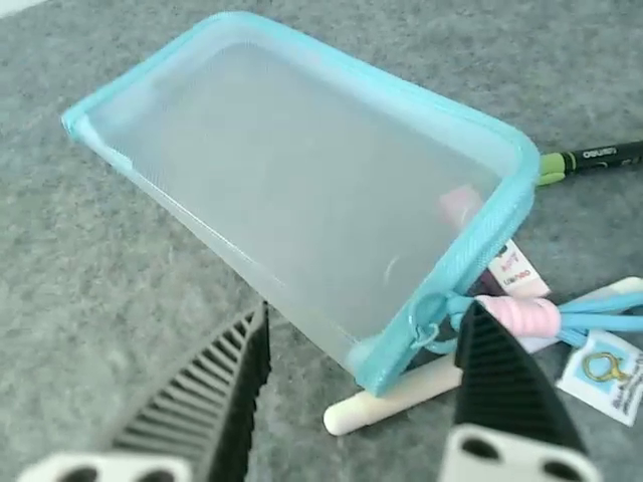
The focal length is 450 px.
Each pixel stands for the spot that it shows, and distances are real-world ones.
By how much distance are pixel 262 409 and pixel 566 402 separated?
0.111 metres

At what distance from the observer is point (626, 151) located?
0.630 ft

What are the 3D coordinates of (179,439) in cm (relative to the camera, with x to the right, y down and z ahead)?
(-2.5, 3.4, 8.0)

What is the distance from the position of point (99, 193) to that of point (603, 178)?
0.768ft

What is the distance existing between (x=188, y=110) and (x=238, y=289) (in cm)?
10.6

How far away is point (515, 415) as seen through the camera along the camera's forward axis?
0.269ft

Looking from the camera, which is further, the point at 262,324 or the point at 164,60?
the point at 164,60

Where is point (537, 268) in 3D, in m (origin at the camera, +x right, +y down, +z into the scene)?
(0.087, 0.010, 0.183)

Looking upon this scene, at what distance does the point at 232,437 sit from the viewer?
8.9 cm

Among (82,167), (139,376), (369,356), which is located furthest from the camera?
(82,167)

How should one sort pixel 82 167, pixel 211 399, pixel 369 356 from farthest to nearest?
pixel 82 167 > pixel 369 356 > pixel 211 399

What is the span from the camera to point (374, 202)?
0.669 feet

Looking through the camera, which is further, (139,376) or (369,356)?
(139,376)

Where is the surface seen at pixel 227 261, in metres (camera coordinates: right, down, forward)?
(-0.042, 0.008, 0.202)

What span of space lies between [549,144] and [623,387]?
0.346ft

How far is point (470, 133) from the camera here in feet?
0.666

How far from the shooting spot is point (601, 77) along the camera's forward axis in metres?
0.215

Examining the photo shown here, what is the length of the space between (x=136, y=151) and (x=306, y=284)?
11.8cm

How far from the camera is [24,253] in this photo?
21.9 centimetres

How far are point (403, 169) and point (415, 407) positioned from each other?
4.06 inches

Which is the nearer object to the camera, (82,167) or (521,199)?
(521,199)

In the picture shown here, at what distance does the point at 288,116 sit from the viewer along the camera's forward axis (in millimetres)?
231

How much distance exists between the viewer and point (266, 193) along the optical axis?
0.213 meters
